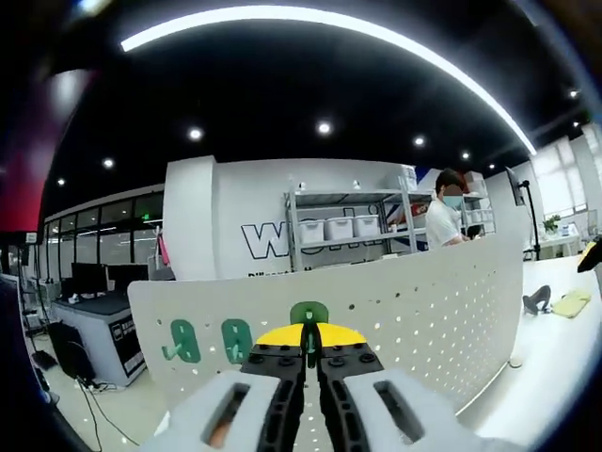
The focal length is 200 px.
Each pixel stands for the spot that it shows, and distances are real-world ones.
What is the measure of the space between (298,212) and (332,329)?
261.9 centimetres

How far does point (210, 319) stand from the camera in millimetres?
143

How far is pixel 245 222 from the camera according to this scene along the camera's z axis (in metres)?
2.551

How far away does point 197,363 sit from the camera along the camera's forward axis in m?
0.133

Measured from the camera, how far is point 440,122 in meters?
2.356

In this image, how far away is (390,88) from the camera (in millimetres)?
1843

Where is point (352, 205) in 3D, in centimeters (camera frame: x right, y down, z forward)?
(68.6, -37.0, 288.8)

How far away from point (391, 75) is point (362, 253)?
2.438 m

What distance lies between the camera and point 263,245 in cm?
256.0

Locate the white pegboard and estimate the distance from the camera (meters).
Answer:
[424, 310], 0.180 meters

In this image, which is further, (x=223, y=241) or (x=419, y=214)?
(x=419, y=214)

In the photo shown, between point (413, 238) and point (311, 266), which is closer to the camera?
point (413, 238)

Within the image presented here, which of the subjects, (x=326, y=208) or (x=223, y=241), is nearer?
(x=223, y=241)

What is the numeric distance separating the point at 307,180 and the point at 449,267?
9.036ft

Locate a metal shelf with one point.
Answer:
(361,240)

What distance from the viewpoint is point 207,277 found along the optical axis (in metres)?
2.093

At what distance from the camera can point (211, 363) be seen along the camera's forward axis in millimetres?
136

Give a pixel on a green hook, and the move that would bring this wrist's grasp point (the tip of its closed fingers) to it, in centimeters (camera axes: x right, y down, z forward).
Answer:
(308, 314), offset (0.4, 0.4, -0.3)

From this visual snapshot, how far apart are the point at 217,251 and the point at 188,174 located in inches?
42.97

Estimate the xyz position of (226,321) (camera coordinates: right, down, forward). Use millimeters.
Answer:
(-67, 76, 145)
